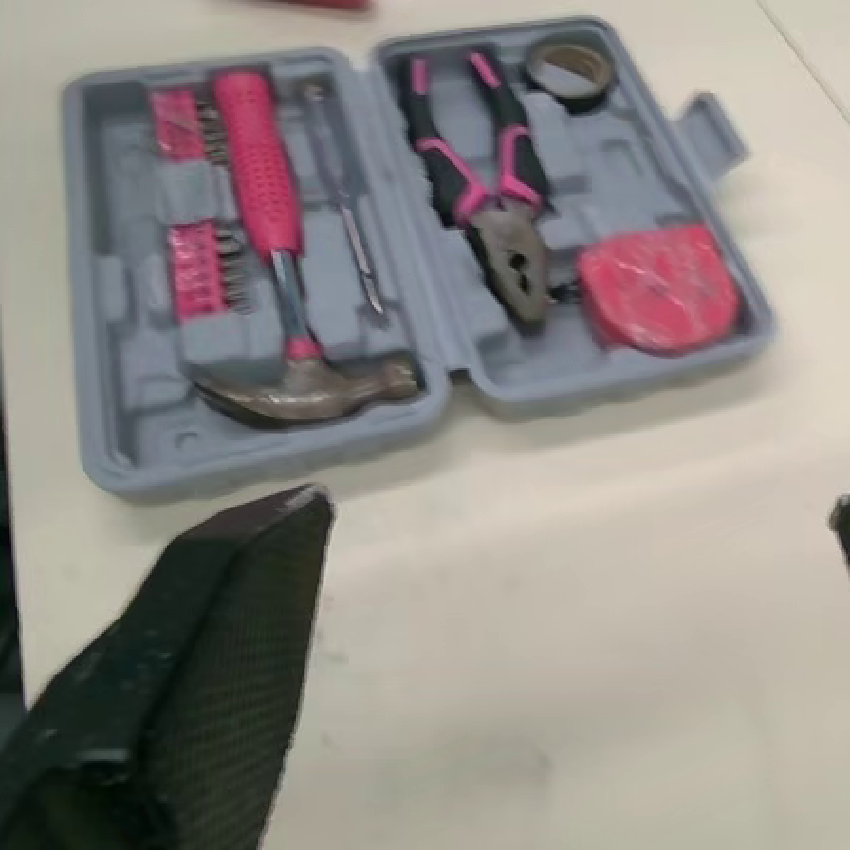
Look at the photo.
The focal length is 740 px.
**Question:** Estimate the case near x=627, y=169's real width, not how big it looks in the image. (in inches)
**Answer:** About 9.6 inches.

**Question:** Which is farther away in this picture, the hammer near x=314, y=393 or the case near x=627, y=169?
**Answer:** The case.

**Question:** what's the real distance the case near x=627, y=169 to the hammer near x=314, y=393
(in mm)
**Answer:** Somewhere around 176 millimetres.

